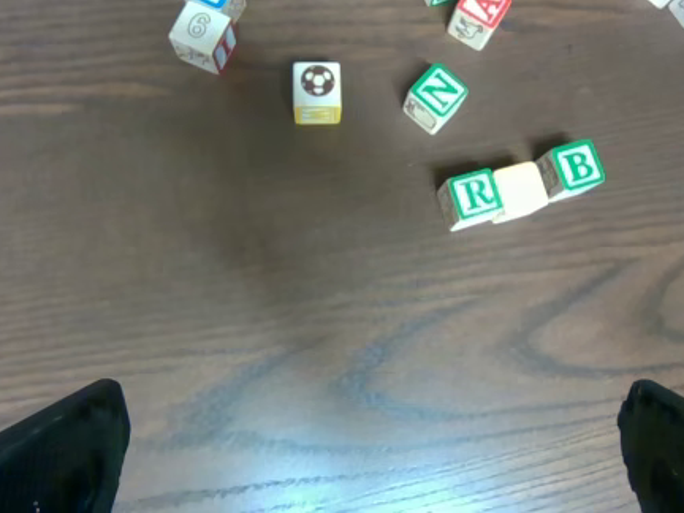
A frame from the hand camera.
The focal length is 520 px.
<question>Grasp planning: width of the ball block at 314,75? I need it in cm.</question>
<answer>roughly 3.0 cm</answer>
<question>Depth estimate for the ball block at 314,75, please. I need it in cm.</question>
<answer>roughly 32.5 cm</answer>
<question>Tell me the distance from the viewpoint to the white block at 201,35. I need it in cm.</question>
<answer>roughly 32.3 cm</answer>
